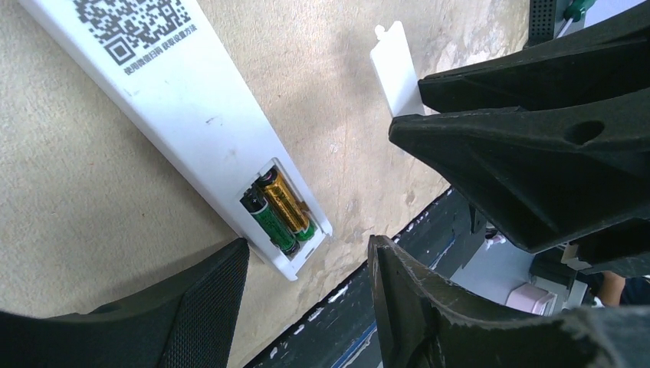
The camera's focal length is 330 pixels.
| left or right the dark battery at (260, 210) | Left |
